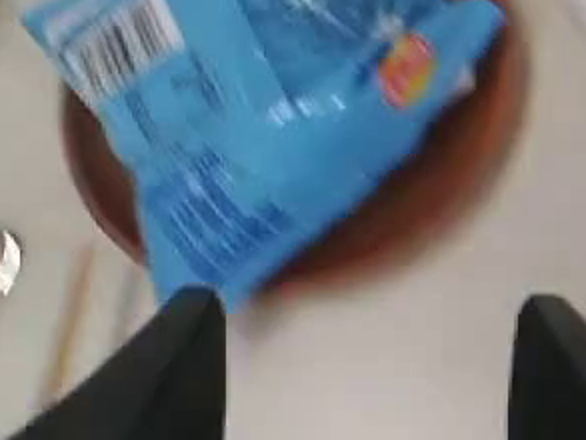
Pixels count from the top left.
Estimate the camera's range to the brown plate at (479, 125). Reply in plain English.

The brown plate at (479, 125) has a depth from the camera of 290 millimeters.

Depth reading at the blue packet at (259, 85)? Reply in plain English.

The distance from the camera to the blue packet at (259, 85) is 269 millimeters.

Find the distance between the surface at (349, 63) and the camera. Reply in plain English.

In camera coordinates, the surface at (349, 63) has a depth of 262 millimeters.

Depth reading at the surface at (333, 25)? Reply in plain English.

The range from the camera to the surface at (333, 25) is 269 millimeters.

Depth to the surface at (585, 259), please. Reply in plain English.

The surface at (585, 259) appears at a camera distance of 289 millimeters.

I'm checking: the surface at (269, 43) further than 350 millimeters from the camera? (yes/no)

no

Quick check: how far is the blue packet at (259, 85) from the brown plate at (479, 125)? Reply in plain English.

The brown plate at (479, 125) lies at a distance from the blue packet at (259, 85) of about 69 millimeters.

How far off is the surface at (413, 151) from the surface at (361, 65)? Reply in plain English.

Taking depth into account, the surface at (361, 65) and the surface at (413, 151) are 47 millimeters apart.

